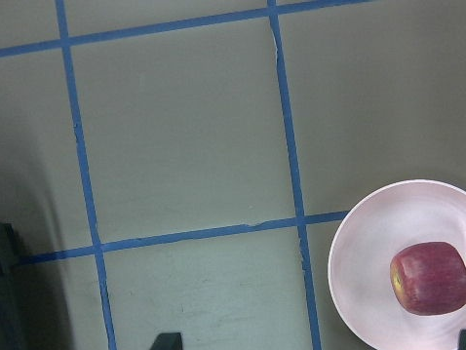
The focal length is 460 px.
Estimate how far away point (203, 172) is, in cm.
52.1
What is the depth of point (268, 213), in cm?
52.3
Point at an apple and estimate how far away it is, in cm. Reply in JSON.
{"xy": [432, 279], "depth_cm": 44.4}
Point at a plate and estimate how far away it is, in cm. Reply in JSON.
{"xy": [376, 312], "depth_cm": 51.9}
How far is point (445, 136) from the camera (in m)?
0.513
